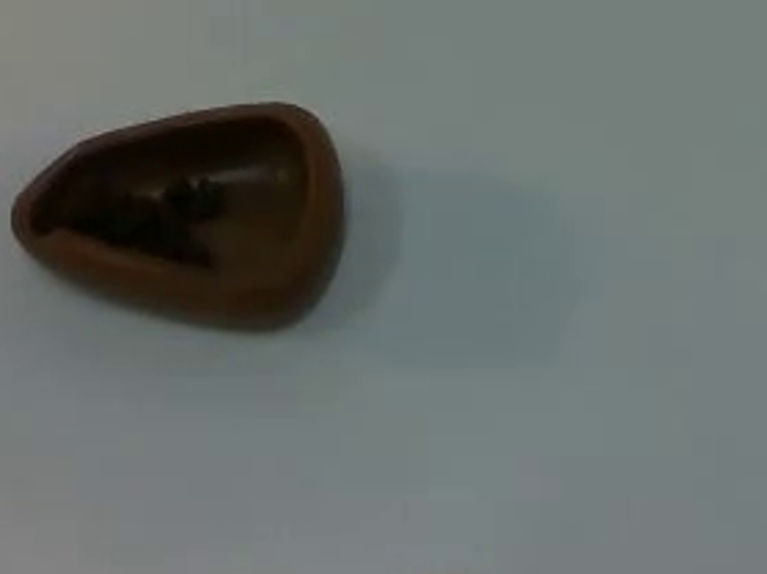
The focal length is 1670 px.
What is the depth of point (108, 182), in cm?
50.0
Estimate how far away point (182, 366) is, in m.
0.476
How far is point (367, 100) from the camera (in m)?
0.545
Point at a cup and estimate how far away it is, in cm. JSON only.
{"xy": [284, 221], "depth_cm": 50.1}
